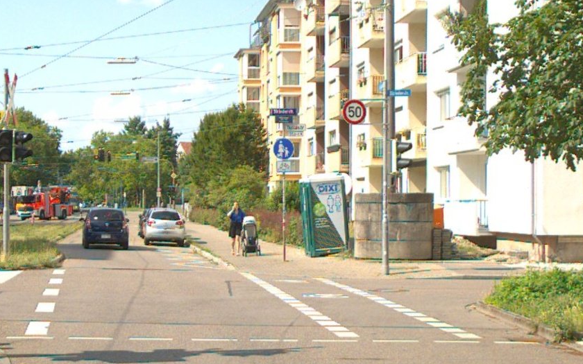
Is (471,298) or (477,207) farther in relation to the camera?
(477,207)

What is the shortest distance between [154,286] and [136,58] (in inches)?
1327

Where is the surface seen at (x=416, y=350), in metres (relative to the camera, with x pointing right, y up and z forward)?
(1.31, -1.69, 11.86)

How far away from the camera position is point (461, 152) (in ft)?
127

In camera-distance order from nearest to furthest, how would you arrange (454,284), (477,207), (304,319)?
(304,319) → (454,284) → (477,207)

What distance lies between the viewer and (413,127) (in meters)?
47.8

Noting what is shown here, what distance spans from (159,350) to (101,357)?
0.85 m

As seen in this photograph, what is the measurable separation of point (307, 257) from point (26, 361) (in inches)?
896

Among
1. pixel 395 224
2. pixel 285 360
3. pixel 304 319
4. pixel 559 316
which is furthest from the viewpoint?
pixel 395 224

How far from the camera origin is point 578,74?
15121mm

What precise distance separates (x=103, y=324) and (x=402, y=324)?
391 centimetres

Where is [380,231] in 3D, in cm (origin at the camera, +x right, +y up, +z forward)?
(240, -129, 3042)

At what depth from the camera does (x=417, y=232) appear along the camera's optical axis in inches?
1200

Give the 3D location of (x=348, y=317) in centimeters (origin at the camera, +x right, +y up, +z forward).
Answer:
(78, -180, 1565)

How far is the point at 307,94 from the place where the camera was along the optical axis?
73647 millimetres

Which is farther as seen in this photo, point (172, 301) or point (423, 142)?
point (423, 142)

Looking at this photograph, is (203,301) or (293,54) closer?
(203,301)

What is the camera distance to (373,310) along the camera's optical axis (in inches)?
661

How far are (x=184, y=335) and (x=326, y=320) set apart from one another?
8.57 ft

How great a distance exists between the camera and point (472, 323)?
1497 cm

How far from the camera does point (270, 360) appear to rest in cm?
1096

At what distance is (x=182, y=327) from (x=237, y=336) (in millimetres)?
1092

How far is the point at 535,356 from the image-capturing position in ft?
37.7
